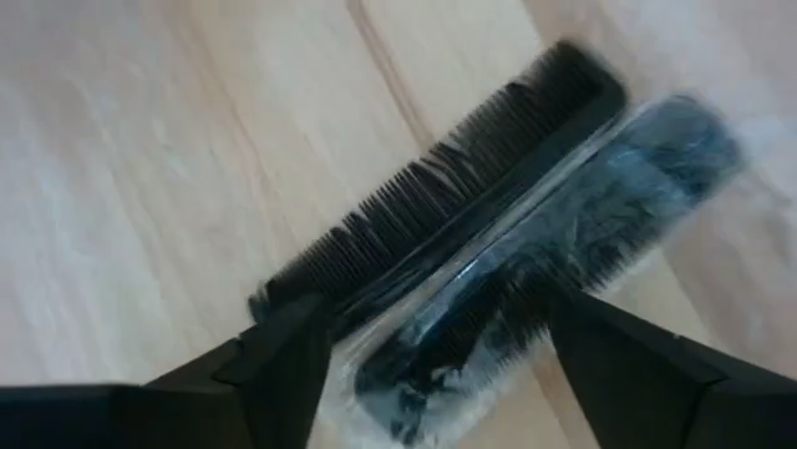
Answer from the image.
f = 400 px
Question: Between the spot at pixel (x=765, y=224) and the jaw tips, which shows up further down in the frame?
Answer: the jaw tips

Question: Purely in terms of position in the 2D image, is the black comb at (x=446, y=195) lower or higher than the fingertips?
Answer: higher

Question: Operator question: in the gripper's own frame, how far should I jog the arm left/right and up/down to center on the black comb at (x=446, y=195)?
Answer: right by 3 mm, up by 24 mm

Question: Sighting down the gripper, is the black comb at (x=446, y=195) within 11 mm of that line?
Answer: no

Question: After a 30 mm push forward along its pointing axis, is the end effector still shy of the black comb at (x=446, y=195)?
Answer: no

